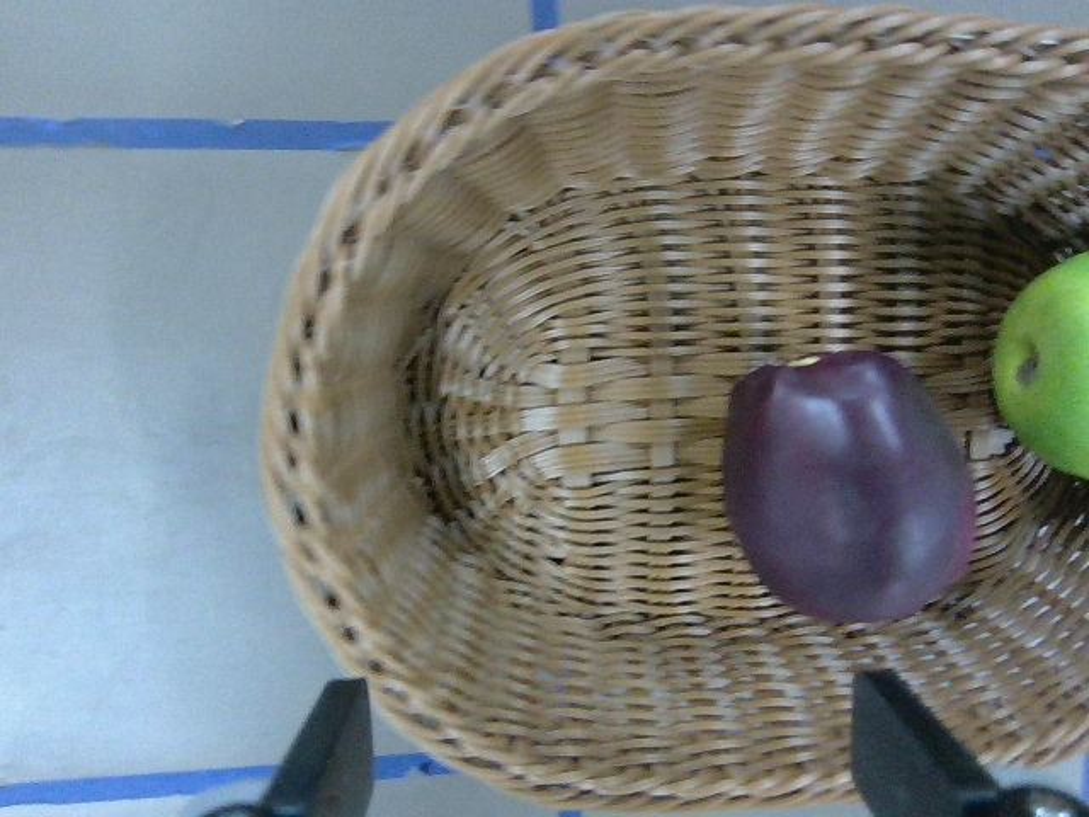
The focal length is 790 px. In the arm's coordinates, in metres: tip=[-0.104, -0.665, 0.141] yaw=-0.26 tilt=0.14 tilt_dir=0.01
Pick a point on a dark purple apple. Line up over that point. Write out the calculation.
Dark purple apple: pixel (844, 468)
Spot straight below the gripper: (533, 538)
Gap right in the picture ≈ 0.089 m
Gap up in the picture ≈ 0.031 m
Picture right, in the arm's axes = (cos(yaw), sin(yaw)) = (cos(-0.26), sin(-0.26)) = (0.966, -0.257)
Picture up, in the arm's axes = (-sin(yaw), cos(yaw)) = (0.257, 0.966)
Move = gap right · picture right + gap up · picture up = 0.089 · (0.966, -0.257) + 0.031 · (0.257, 0.966) = (0.094, 0.007) m
New position = tip + move = (-0.104, -0.665) + (0.094, 0.007) = (-0.010, -0.658) m
Distance to move = √(0.094² + 0.007²) = 0.094 m
Lined up before moving (within 0.02 m)? 0.094 ≥ 0.02, so no
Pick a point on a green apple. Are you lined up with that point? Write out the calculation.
Green apple: pixel (1042, 348)
Spot straight below the gripper: (533, 538)
Gap right in the picture ≈ 0.169 m
Gap up in the picture ≈ 0.066 m
Picture right, in the arm's axes = (cos(yaw), sin(yaw)) = (cos(-0.26), sin(-0.26)) = (0.966, -0.257)
Picture up, in the arm's axes = (-sin(yaw), cos(yaw)) = (0.257, 0.966)
Move = gap right · picture right + gap up · picture up = 0.169 · (0.966, -0.257) + 0.066 · (0.257, 0.966) = (0.180, 0.020) m
New position = tip + move = (-0.104, -0.665) + (0.180, 0.020) = (0.076, -0.645) m
Distance to move = √(0.180² + 0.020²) = 0.181 m
Lined up (within 0.02 m)? 0.181 ≥ 0.02, so no
